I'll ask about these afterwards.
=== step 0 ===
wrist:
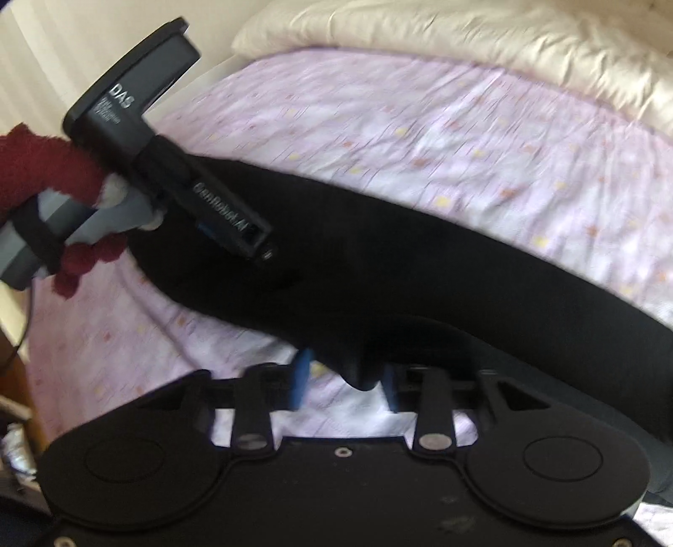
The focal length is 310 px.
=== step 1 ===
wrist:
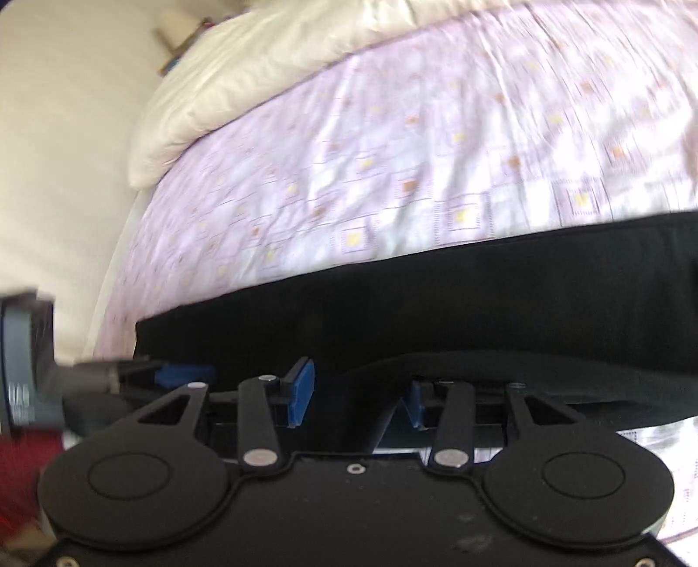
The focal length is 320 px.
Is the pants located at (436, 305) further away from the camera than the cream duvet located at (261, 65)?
nope
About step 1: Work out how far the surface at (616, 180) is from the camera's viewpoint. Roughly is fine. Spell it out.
one hundred fifty-nine millimetres
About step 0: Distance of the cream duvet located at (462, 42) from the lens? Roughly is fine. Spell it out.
three hundred fifty-six millimetres
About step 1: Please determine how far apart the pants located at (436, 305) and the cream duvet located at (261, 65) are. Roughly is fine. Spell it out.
four hundred sixty-nine millimetres
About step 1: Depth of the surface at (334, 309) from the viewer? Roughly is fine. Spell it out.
two hundred twenty-eight millimetres
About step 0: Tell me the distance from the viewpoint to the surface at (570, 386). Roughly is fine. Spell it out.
one hundred fifty-two millimetres
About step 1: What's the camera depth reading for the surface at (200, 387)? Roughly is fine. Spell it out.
eighty-eight millimetres
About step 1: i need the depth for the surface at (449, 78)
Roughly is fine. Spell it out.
two hundred sixty-two millimetres
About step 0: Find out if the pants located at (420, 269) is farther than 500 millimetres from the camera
nope
